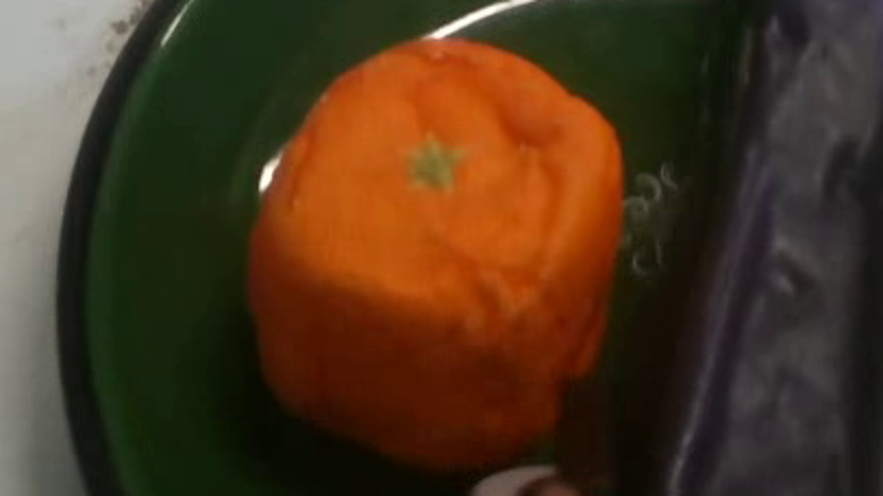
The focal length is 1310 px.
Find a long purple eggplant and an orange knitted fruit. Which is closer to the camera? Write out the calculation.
Long purple eggplant: pixel (803, 233), depth ≈ 21.1 cm
Orange knitted fruit: pixel (436, 257), depth ≈ 18.9 cm
Compare the depths: 18.9 < 21.1
Answer: orange knitted fruit
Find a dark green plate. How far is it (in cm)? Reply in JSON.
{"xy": [194, 233], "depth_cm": 22.6}
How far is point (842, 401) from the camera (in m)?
0.20
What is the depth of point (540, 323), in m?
0.20
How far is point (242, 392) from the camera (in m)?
0.22
